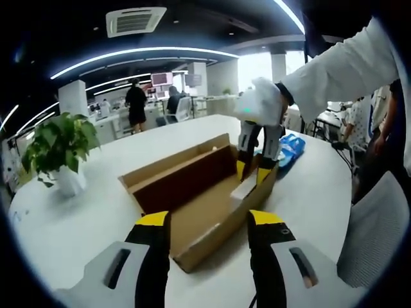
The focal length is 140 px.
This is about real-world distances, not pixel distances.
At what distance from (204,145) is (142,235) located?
0.425 metres

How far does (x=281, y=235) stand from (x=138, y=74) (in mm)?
6952

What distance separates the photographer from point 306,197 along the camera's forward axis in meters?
0.278

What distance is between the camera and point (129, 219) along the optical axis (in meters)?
0.254

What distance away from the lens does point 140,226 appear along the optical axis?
8.0 cm

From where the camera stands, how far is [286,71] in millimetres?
3576

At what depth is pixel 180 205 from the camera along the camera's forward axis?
0.298 metres

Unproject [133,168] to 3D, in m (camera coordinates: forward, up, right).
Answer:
(0.470, -0.057, -0.303)

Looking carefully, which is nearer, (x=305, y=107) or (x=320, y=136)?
(x=305, y=107)

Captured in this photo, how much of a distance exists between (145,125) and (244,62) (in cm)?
455.9

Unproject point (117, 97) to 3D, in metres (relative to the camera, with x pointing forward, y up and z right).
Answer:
(4.614, 2.456, -4.105)

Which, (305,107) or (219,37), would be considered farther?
(219,37)

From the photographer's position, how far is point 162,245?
0.066 m

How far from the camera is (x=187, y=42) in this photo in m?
3.309

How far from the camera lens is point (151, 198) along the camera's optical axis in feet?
0.809

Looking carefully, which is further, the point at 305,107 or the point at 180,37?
the point at 180,37

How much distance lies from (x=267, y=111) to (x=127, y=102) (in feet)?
9.069
